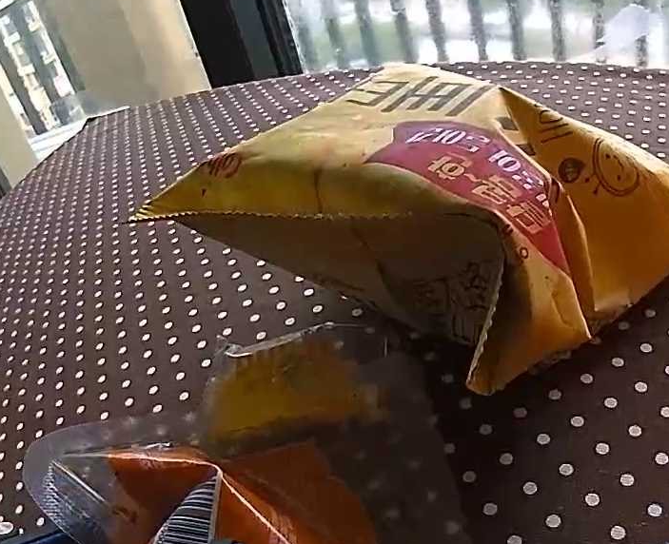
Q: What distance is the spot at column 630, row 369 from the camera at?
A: approx. 15.4 centimeters
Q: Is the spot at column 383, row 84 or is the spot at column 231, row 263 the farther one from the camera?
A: the spot at column 231, row 263
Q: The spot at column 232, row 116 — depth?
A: approx. 42.0 centimeters
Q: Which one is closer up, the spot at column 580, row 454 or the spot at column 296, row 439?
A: the spot at column 580, row 454
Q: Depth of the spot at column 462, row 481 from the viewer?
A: approx. 14.4 centimeters
